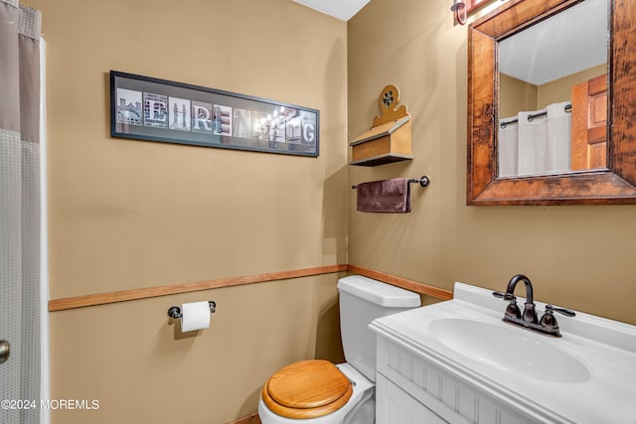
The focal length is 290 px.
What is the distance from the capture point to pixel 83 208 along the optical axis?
49.9 inches

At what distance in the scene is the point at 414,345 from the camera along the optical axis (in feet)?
2.88

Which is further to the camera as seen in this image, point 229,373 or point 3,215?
point 229,373

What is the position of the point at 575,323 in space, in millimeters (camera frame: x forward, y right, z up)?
(911, 798, -344)

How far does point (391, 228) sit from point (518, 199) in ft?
2.19

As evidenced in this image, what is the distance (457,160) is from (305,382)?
3.99 ft

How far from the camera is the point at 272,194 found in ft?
5.57

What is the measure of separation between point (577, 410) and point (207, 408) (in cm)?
157

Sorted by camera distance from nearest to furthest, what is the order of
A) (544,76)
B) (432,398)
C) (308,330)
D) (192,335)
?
(432,398)
(544,76)
(192,335)
(308,330)

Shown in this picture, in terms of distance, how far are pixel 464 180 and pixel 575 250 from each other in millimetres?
456

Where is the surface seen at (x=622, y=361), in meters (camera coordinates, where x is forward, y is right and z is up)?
(0.78, 0.80, -0.40)

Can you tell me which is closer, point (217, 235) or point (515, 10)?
point (515, 10)

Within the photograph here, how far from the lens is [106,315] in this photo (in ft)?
4.32

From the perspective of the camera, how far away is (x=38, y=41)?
108 cm

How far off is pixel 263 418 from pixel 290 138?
54.9 inches

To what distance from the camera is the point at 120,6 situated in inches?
51.9

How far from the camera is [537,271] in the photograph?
103 centimetres

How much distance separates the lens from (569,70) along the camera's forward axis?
0.95 meters

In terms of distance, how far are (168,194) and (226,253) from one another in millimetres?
413

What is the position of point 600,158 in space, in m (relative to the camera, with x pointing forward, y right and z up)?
(0.88, 0.84, 0.16)

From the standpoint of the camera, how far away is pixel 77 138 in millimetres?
1253

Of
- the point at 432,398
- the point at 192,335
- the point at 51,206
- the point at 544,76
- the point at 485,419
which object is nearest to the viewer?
the point at 485,419

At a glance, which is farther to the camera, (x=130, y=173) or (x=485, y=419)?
(x=130, y=173)
